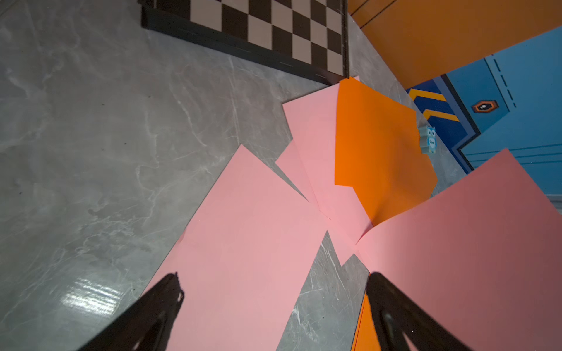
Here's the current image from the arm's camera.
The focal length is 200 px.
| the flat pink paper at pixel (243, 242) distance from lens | 28.0cm |
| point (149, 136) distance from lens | 23.3cm |
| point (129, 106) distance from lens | 22.5cm |
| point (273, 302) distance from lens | 29.8cm |
